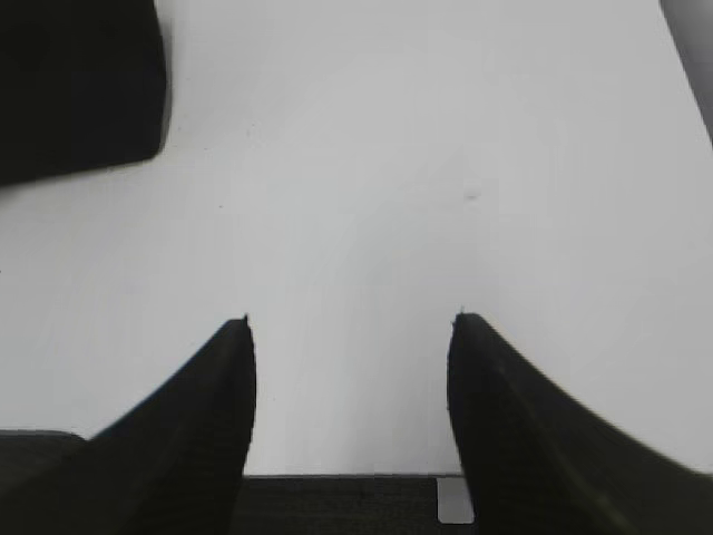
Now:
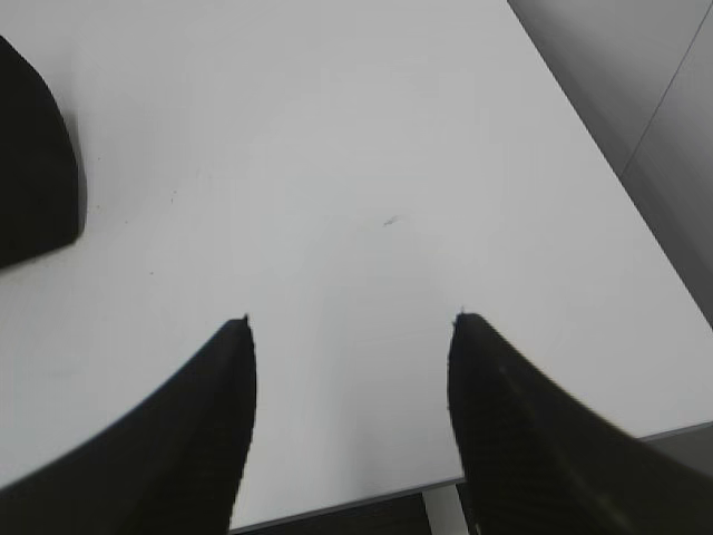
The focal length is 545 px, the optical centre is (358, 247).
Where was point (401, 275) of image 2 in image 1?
[469, 263]
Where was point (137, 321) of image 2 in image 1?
[200, 252]
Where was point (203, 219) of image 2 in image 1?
[279, 161]
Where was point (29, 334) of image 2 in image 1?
[97, 242]
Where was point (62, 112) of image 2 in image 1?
[161, 19]
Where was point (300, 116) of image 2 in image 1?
[396, 71]
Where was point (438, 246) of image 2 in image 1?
[514, 240]
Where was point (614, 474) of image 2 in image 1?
on the gripper
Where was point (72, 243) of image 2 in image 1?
[152, 160]
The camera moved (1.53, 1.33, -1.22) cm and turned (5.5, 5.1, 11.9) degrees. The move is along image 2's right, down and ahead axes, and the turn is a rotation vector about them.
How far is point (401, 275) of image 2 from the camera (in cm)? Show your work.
In image 1: (469, 263)
Lens distortion: small
With the camera's turn undone = (469, 263) rotated by (-5.5, -5.1, -11.9) degrees = (426, 297)
Disparity in x = 426 - 401 = 25 px
Pixels from centre = 426 - 358 = 68 px
Depth = (focal length * move right - pixels from centre * move ahead) / disparity = (545 * 1.53 - 68 * (-1.22)) / 25 = (833.85 - (-82.96)) / 25 = 916.81 / 25 = 36.7 cm
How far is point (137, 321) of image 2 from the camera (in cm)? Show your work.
In image 1: (200, 252)
Lens distortion: small
With the camera's turn undone = (200, 252) rotated by (-5.5, -5.1, -11.9) degrees = (155, 344)
Disparity in y = 344 - 321 = 23 px
Pixels from centre = 344 - 247 = 97 px
Depth = (focal length * move down - pixels from centre * move ahead) / disparity = (545 * 1.33 - 97 * (-1.22)) / 23 = (724.85 - (-118.34)) / 23 = 843.19 / 23 = 36.7 cm
